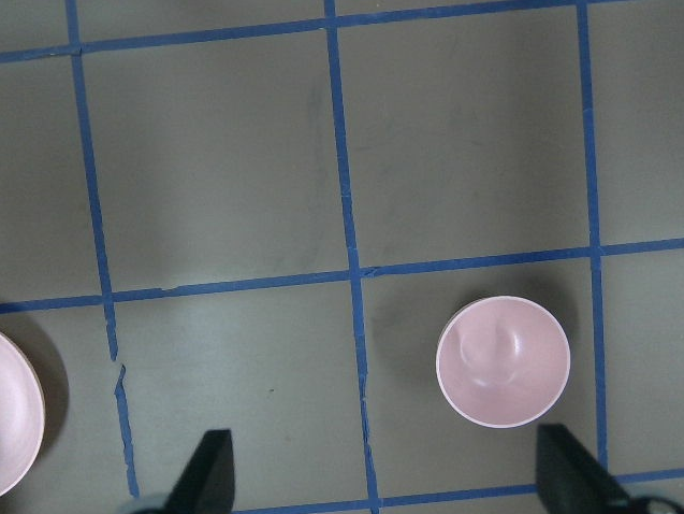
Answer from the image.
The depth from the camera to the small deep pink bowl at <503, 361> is 0.49 metres.
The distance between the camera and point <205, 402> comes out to 0.50 metres.
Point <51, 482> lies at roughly 0.51 metres from the camera.
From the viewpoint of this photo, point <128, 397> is 0.50 metres away.
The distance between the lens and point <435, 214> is 0.48 metres.
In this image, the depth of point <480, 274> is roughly 0.49 metres.
